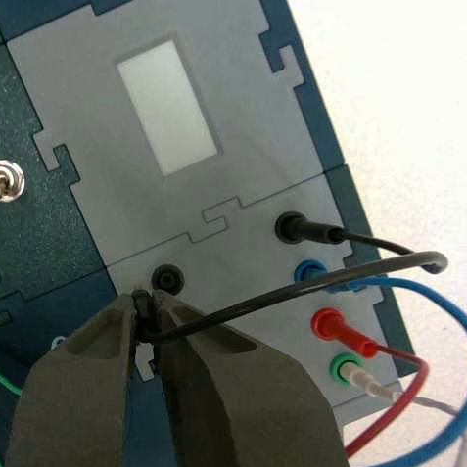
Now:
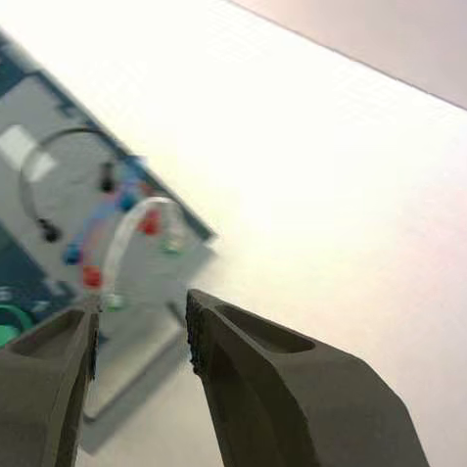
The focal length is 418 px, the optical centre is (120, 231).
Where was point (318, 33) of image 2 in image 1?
out of view
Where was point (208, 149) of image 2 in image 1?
[419, 177]
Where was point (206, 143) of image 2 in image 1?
[420, 165]
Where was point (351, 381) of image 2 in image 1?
on the gripper
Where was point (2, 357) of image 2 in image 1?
on the gripper
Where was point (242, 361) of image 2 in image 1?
on the gripper
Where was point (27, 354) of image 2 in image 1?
on the gripper
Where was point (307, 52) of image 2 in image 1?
out of view
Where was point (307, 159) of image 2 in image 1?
out of view
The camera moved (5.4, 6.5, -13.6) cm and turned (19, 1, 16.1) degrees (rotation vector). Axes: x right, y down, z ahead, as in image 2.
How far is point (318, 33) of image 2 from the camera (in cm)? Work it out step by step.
In image 1: out of view, so can't triangulate
Depth by eye ≈ 35.0 cm
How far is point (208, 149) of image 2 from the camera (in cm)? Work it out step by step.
In image 1: (419, 177)
Lens distortion: small
With the camera's turn undone = (419, 177) rotated by (-19, -1, -16.1) degrees = (396, 237)
Shift in x = 396 − 208 = 188 px
Pixels from centre = 396 − 120 = 276 px
Depth = (focal length × move right − pixels from centre × move ahead) ÷ shift = (418 × 5.4 − 276 × (-13.6)) ÷ 188 = (2257.2 − (-3753.6)) ÷ 188 = 6010.8 ÷ 188 = 32.0 cm
